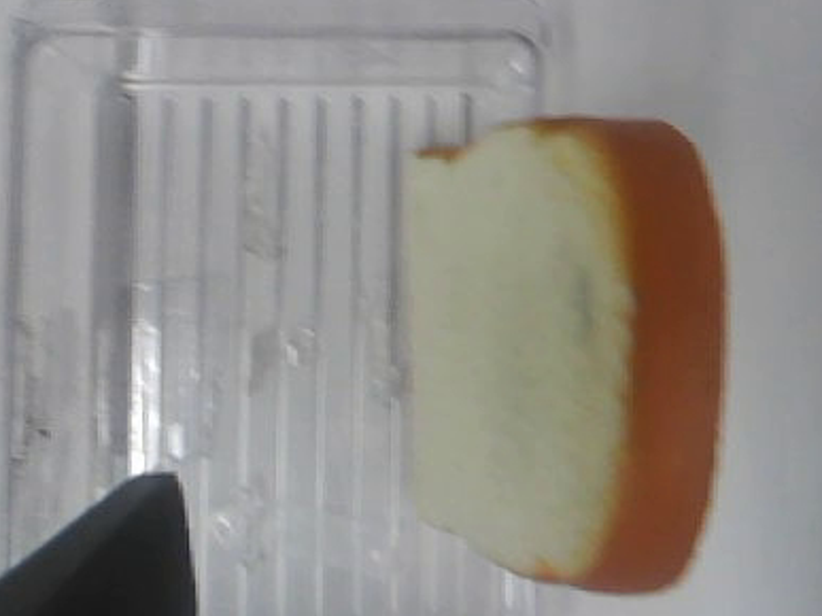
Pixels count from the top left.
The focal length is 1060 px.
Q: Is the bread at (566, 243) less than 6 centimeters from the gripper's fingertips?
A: nope
